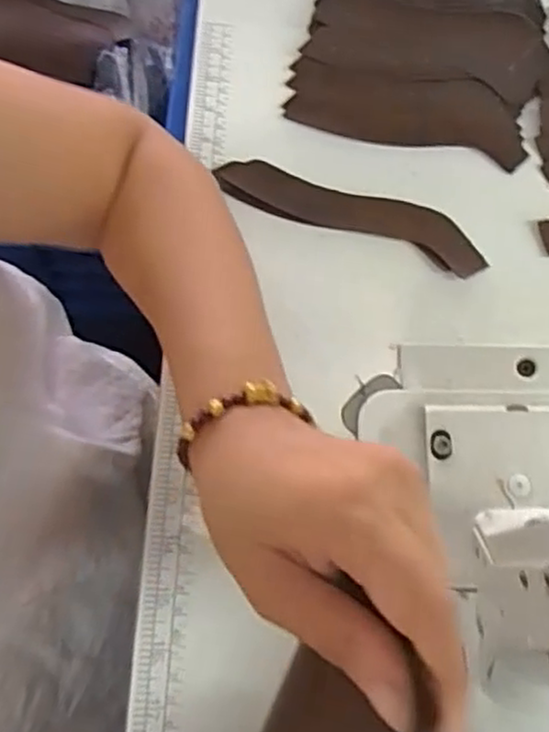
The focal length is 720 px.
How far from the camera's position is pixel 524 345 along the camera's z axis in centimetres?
43.7

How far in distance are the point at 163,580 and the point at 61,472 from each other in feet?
0.28

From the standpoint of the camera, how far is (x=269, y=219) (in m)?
0.46

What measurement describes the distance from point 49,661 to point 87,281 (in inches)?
11.14

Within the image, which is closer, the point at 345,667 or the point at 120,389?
the point at 345,667

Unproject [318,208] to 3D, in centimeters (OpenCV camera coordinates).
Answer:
(3.0, -10.5, 46.3)

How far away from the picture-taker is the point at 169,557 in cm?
39.9

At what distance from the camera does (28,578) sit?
0.40 meters

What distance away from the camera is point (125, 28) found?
0.76 m

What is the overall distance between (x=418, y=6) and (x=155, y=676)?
18.22 inches

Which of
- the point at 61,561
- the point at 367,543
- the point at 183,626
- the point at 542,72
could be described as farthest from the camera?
the point at 542,72

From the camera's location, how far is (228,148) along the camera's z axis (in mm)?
469

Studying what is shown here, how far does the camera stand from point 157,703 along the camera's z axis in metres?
0.38

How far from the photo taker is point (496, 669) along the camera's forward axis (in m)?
0.36

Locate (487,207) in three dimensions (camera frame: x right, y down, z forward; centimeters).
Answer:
(14.7, -11.0, 47.5)

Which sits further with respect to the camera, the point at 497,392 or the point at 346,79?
the point at 346,79

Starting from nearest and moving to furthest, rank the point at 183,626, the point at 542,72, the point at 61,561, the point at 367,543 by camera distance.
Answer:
the point at 367,543 → the point at 183,626 → the point at 61,561 → the point at 542,72

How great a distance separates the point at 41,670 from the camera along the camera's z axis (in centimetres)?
43.0

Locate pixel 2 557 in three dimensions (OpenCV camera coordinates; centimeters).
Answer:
(-13.2, 9.1, 37.4)

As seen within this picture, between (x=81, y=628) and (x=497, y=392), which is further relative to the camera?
(x=81, y=628)

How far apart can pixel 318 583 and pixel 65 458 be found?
0.783 feet

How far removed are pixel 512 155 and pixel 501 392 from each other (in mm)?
185

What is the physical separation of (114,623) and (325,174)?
1.081ft
